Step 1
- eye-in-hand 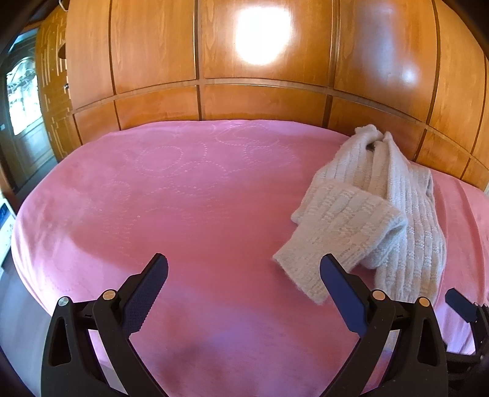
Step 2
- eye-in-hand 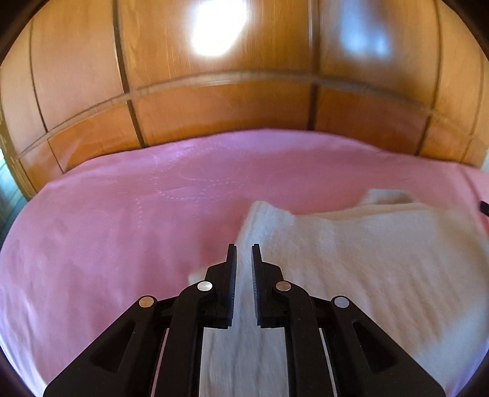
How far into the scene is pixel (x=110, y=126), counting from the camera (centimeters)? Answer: Relative to the camera, pixel (x=110, y=126) sits at a depth of 35.3 cm.
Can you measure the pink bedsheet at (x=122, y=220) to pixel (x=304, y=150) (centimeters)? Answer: As the crow flies, the pink bedsheet at (x=122, y=220) to pixel (x=304, y=150) is 30.7 cm.
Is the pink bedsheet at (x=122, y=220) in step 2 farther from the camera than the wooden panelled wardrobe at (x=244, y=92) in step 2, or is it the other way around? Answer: When the pink bedsheet at (x=122, y=220) in step 2 and the wooden panelled wardrobe at (x=244, y=92) in step 2 are compared by camera distance, the farther is the wooden panelled wardrobe.
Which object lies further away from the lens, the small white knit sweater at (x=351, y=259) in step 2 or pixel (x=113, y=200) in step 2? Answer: From the camera's viewpoint, the farther of the small white knit sweater at (x=351, y=259) in step 2 and pixel (x=113, y=200) in step 2 is pixel (x=113, y=200) in step 2.
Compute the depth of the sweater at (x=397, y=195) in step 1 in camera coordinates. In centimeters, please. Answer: The camera is separated from the sweater at (x=397, y=195) in step 1 by 18.2 cm.
